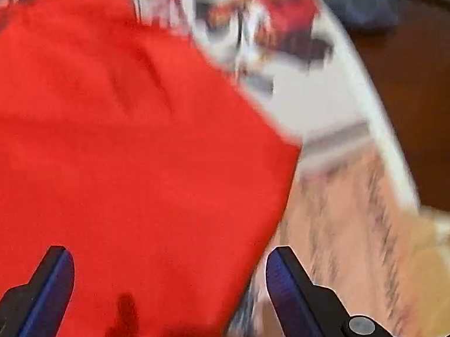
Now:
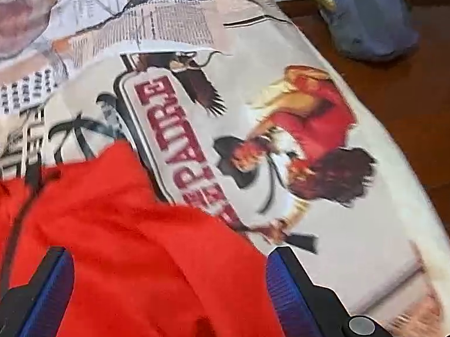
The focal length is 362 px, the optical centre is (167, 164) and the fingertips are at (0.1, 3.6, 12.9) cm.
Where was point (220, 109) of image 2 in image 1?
out of view
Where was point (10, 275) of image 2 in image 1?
out of view
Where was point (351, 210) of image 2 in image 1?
[308, 75]
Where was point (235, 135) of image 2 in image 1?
out of view
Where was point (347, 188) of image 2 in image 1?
[307, 51]
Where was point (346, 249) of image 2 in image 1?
[300, 98]
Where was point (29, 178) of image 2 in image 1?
out of view
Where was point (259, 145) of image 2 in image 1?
[233, 9]
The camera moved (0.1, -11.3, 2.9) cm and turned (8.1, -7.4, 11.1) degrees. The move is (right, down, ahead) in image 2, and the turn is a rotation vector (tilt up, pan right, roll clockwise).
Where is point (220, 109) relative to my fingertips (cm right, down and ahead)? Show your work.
In image 1: out of view, so can't triangulate
Depth ≈ 36.3 cm
Right of the camera ≈ 5.5 cm
Down from the camera ≈ -5.6 cm
From the fingertips = (right, down, depth) - fingertips = (5.5, -5.6, 36.3) - (0.1, 3.6, 12.9) = (5.4, -9.2, 23.4) cm
Is that point where the fingertips would close? no
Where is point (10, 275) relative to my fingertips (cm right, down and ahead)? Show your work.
In image 1: out of view, so can't triangulate
Depth ≈ 25.0 cm
Right of the camera ≈ -12.0 cm
Down from the camera ≈ 8.5 cm
From the fingertips = (right, down, depth) - fingertips = (-12.0, 8.5, 25.0) - (0.1, 3.6, 12.9) = (-12.1, 4.9, 12.1) cm
Is that point where the fingertips would close? no
